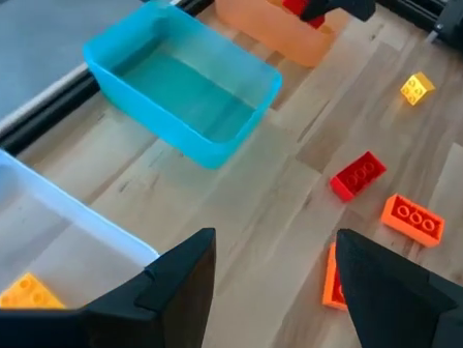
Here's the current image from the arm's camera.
the teal bin at [190, 85] distance from the orange block at [408, 216]: 31.0 centimetres
the orange block at [408, 216] size along longest axis: 7.0 centimetres
